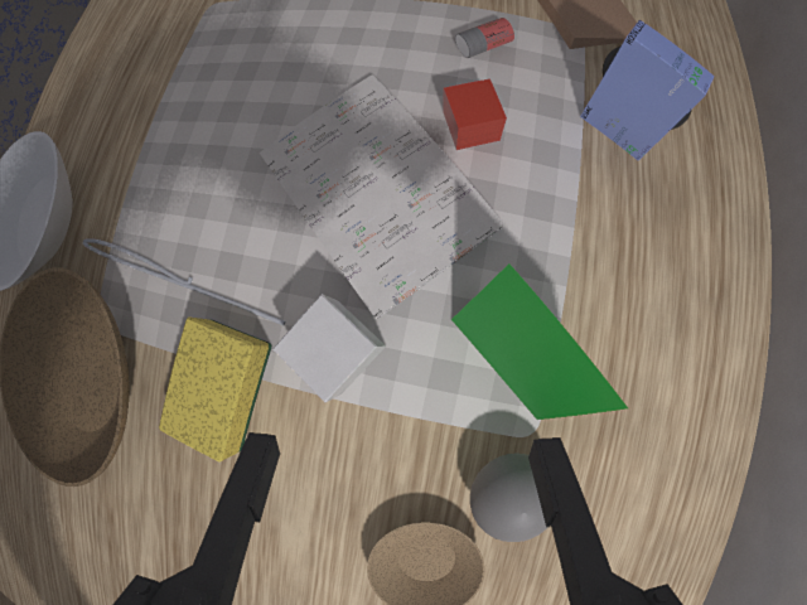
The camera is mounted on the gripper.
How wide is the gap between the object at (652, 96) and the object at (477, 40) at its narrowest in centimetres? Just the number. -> 9.2
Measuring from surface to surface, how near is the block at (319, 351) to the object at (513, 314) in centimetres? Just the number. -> 5.4
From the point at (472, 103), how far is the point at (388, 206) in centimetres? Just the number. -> 10.5
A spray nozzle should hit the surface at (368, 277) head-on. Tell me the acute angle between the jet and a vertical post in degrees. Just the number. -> 0
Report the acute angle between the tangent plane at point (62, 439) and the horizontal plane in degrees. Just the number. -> 36
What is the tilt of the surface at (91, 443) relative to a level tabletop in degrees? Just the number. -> 34
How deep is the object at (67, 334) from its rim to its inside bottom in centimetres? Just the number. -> 4.6
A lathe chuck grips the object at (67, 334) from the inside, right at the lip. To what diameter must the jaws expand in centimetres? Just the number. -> 20.2
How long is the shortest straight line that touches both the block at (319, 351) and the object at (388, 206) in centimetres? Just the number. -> 1.1
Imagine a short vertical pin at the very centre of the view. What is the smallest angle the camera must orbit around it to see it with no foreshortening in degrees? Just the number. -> 83
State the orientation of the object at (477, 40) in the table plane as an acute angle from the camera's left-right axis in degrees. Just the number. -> 28
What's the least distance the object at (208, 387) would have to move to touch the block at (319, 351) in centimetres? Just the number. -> 2.1
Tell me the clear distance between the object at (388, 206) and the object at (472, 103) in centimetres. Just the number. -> 1.2
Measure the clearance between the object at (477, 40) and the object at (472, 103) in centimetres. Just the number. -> 4.8
